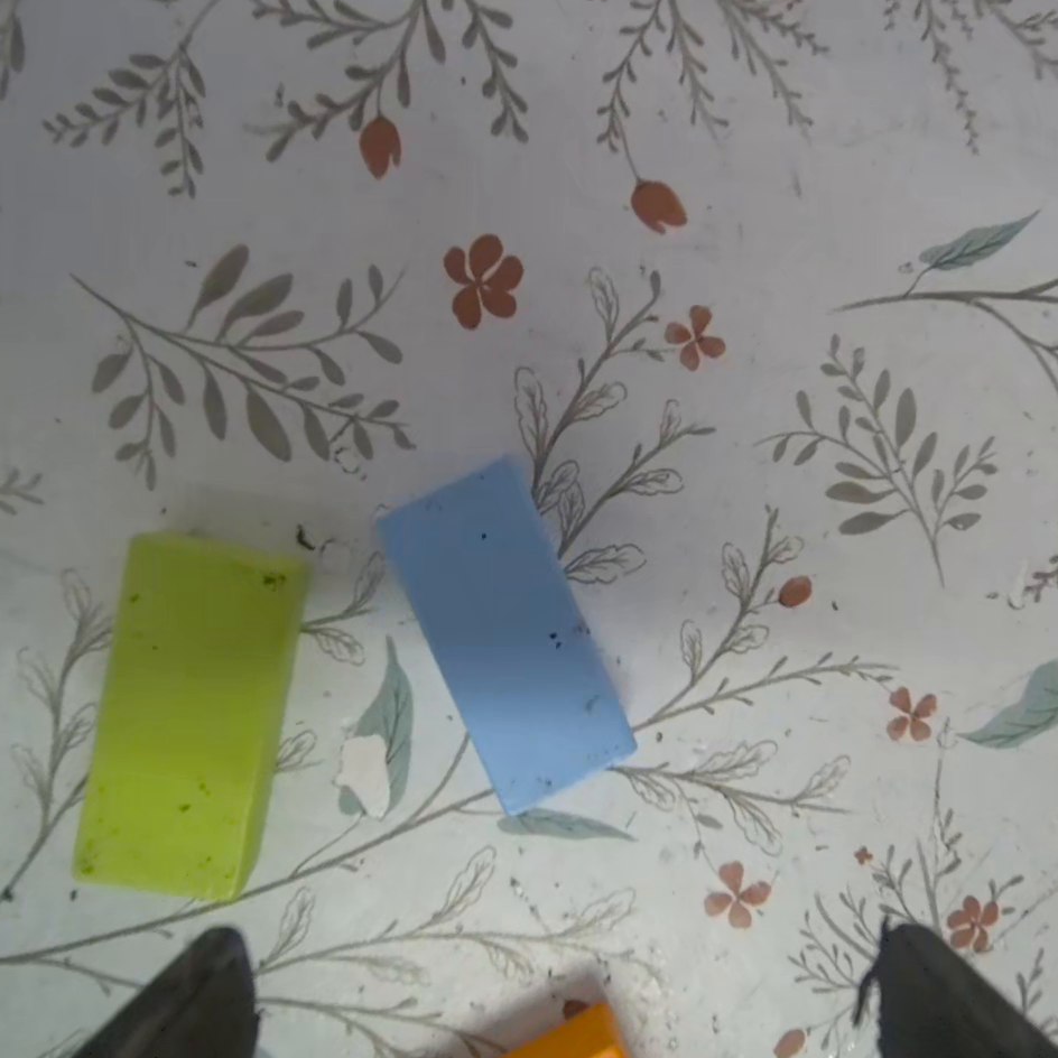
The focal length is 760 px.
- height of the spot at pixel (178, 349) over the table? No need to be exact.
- 0 cm
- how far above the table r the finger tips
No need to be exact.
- 7 cm
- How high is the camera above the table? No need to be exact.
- 16 cm
